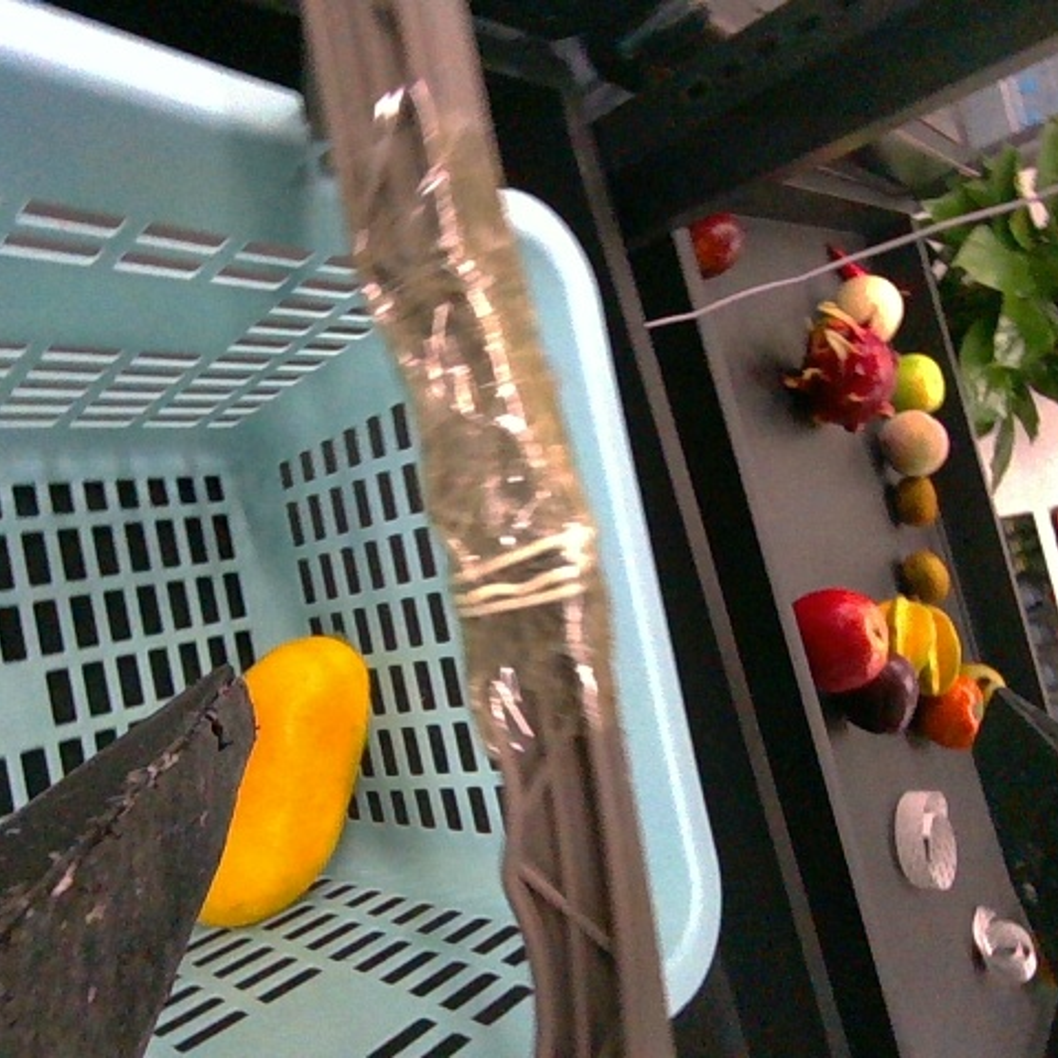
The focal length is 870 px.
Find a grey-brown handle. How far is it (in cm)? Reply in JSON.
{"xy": [486, 508], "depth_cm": 9.1}
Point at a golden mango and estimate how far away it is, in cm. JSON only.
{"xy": [287, 776], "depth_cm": 33.8}
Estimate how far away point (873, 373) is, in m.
0.93
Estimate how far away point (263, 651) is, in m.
0.40
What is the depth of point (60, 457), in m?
0.35
